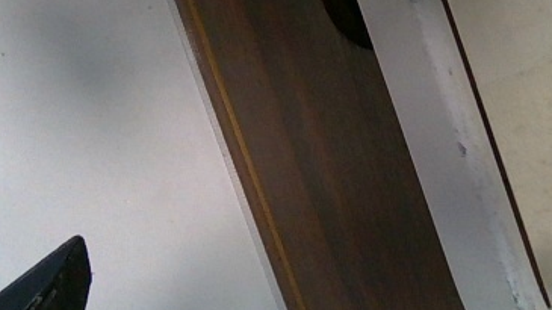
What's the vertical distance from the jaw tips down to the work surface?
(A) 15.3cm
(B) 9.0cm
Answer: A
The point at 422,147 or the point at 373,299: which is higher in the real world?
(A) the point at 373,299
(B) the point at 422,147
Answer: B
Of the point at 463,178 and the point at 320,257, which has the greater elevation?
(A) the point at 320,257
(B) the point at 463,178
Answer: B
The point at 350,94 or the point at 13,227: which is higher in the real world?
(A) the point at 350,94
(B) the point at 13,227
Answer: A
